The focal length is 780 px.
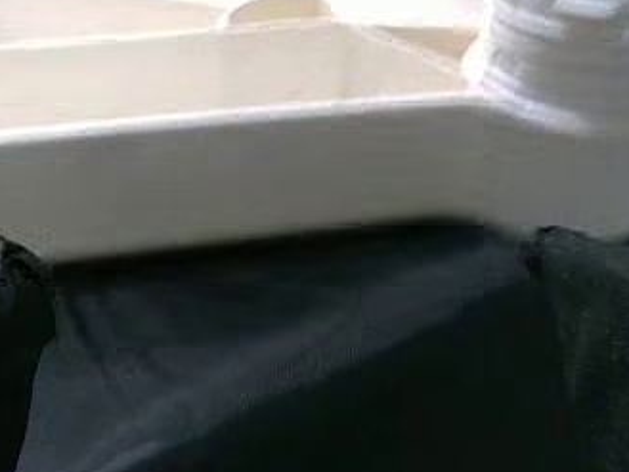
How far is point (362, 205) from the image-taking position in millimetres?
185

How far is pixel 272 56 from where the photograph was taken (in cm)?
18.8

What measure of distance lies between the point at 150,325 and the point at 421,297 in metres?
0.062

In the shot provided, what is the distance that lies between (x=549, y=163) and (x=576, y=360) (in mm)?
98

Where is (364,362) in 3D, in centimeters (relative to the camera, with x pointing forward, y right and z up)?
(17.0, 1.0, -2.7)

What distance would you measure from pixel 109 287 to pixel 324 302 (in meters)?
0.049

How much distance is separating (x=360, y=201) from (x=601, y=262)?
0.312 ft

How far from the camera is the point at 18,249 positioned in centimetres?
10.1

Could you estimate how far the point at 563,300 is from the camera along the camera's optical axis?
0.100 m

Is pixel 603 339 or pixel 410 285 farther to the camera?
pixel 410 285

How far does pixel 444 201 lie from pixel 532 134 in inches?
1.00

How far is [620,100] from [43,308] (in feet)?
0.440

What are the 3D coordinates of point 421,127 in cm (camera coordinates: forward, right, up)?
(17.5, 2.4, 2.4)

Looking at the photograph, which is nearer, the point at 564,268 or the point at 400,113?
the point at 564,268

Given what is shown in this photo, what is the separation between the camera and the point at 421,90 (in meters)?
0.188

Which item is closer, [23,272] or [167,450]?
[23,272]

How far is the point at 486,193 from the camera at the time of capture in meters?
0.191

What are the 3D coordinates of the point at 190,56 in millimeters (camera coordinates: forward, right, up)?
(183, -30, 43)

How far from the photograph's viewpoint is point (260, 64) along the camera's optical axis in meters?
0.187

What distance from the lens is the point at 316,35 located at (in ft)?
0.616

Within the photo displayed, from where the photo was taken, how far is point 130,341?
0.542 feet
